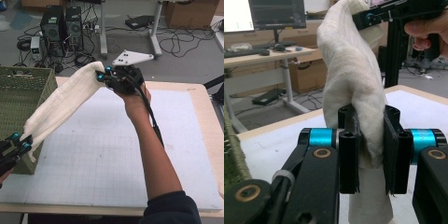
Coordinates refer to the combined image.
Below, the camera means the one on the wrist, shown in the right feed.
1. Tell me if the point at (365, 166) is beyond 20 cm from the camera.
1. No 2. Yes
1
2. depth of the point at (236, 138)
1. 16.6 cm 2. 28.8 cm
2
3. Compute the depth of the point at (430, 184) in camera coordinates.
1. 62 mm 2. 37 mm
1
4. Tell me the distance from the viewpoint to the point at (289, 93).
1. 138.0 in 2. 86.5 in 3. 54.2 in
2
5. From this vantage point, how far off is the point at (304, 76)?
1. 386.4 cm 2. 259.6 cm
2
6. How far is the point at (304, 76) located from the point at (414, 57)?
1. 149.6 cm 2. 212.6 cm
2
